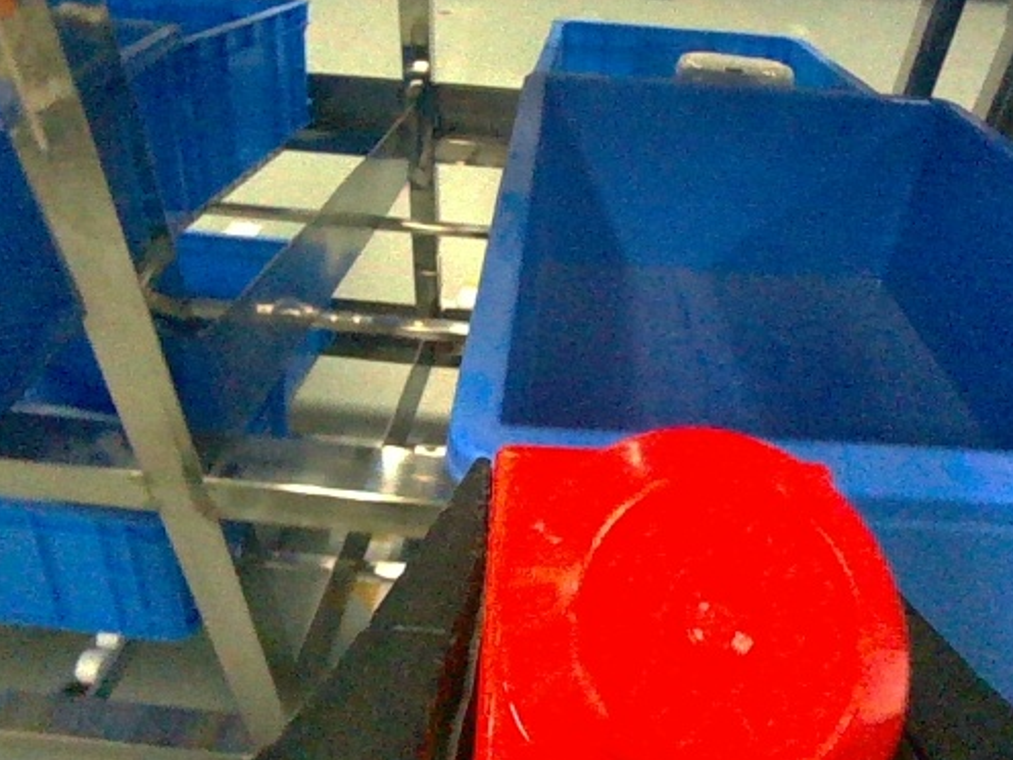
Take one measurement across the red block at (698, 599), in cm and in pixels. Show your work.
Real span: about 3.3 cm
Endpoints: (483, 599), (899, 599)
Span in the image = 899 - 483 = 416 px
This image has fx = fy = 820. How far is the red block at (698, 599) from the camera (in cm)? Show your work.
Depth = focal length * real span / span in the image = 820 * 3.3 / 416 = 6.5 cm
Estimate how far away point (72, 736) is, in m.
0.747
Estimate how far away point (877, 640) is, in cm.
6.4
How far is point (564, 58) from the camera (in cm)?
105.5
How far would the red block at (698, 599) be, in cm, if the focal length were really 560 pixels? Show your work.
Depth = focal length * real span / span in the image = 560 * 3.3 / 416 = 4.4 cm
